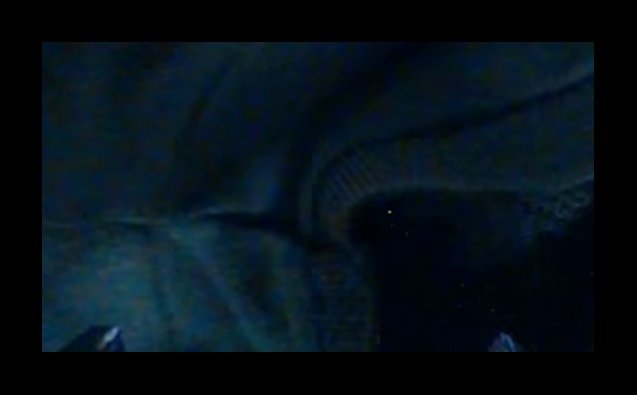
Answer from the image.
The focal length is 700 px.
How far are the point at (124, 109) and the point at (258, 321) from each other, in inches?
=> 2
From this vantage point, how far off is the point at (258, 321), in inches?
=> 5
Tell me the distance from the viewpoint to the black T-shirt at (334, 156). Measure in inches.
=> 5
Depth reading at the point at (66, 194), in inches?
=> 5
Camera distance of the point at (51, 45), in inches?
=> 5
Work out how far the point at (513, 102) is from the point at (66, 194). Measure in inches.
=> 3
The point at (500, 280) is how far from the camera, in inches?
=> 5
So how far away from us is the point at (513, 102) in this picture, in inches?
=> 4
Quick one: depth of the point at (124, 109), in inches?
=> 5
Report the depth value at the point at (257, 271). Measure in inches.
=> 5
